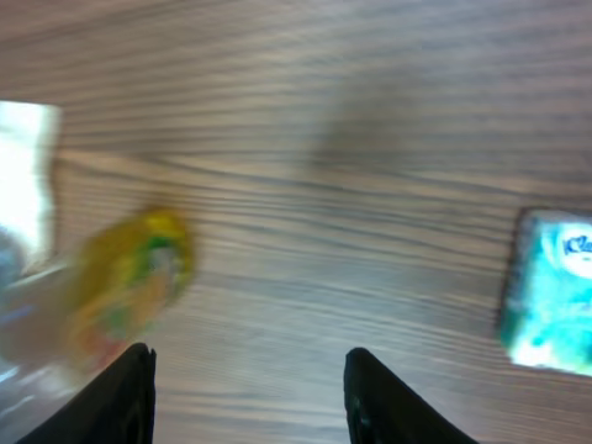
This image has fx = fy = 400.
The remaining forward travel before the fingers are even with the soft tissue pack is 0.079 metres.
The horizontal offset in the image from the tool tip to the soft tissue pack is 0.145 metres to the right.
